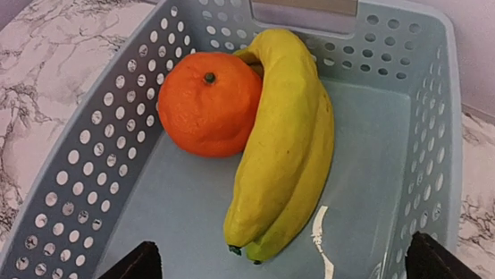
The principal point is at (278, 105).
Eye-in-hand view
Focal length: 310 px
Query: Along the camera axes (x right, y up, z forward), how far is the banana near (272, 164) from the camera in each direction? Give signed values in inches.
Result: (-0.1, -1.2, 6.1)
